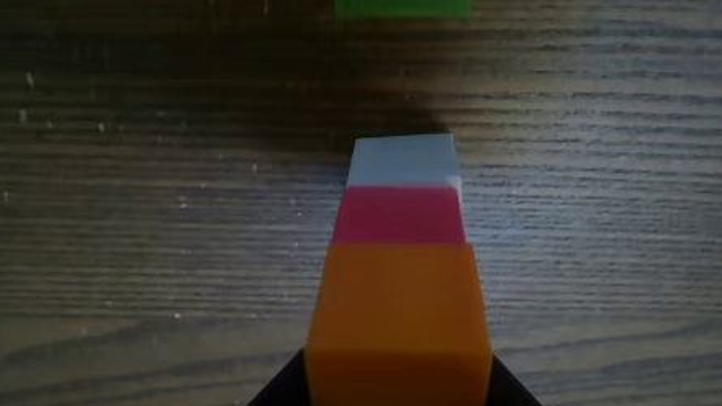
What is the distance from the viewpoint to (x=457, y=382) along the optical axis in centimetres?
7.6

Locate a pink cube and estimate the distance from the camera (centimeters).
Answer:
[401,213], 10.5 centimeters

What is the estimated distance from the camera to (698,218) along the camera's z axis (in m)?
0.145

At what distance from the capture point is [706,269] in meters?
0.152

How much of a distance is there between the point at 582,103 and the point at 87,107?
0.421 feet

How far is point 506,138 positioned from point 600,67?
2.9 centimetres

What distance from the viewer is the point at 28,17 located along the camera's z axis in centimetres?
13.2

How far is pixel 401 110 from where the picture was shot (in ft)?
0.447

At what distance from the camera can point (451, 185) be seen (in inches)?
4.49

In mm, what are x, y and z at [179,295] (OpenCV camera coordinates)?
(-56, 29, 169)

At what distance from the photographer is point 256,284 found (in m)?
0.165

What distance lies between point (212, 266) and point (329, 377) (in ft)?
0.310

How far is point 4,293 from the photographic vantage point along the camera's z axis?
17.3 centimetres

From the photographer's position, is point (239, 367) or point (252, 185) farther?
point (239, 367)

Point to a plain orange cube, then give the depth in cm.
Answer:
(401, 308), 8.2 cm

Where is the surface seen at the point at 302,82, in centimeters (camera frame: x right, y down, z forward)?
(-1.5, -3.1, 13.5)

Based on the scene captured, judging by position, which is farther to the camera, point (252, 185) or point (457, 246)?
point (252, 185)

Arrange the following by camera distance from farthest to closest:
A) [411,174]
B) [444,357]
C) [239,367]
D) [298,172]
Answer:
1. [239,367]
2. [298,172]
3. [411,174]
4. [444,357]

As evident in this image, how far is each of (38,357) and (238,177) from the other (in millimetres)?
103

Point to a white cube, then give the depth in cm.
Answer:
(403, 159), 12.6 cm
